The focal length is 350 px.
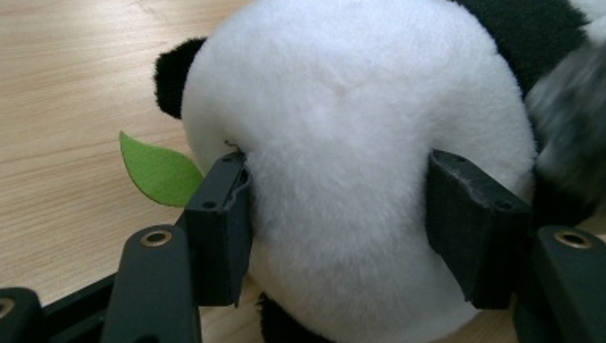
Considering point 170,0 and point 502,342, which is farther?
point 170,0

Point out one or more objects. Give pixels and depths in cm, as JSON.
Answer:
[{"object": "green felt leaf", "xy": [159, 170], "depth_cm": 17.3}]

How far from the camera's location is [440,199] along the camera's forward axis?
0.084 m

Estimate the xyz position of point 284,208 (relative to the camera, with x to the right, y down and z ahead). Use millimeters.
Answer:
(-5, 10, 90)

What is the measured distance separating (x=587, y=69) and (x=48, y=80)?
241 mm

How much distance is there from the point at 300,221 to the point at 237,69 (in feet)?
0.150

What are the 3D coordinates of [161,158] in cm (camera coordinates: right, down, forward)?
(-7.3, -0.7, 17.8)

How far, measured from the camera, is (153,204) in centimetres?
16.3

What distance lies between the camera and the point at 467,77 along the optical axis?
0.092 meters

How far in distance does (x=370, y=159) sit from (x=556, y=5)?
0.285 ft

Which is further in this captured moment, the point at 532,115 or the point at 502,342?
the point at 502,342

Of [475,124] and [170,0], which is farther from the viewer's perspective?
[170,0]

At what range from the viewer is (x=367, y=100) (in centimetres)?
9.0

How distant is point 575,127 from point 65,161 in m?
0.204

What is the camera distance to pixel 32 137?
0.167m

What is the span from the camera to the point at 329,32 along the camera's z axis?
94 millimetres

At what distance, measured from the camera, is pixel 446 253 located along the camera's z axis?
0.269 ft

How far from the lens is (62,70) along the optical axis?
0.195 m
